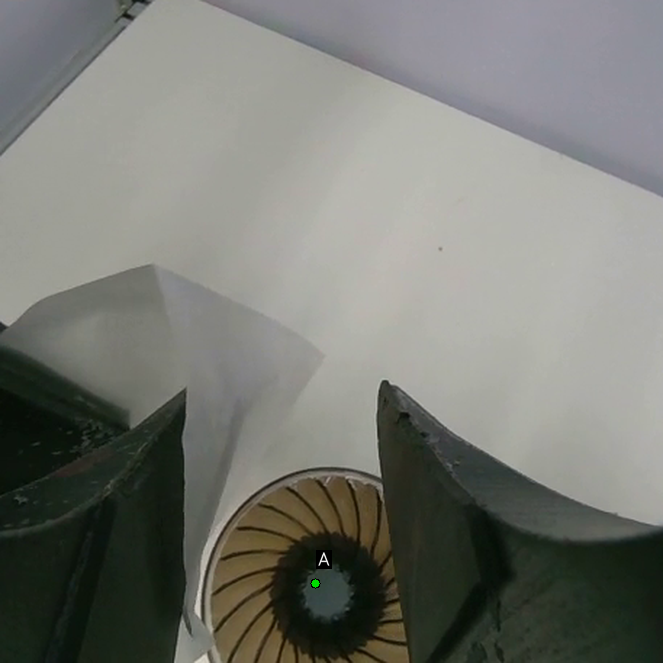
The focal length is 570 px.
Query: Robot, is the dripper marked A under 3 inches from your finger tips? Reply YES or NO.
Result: NO.
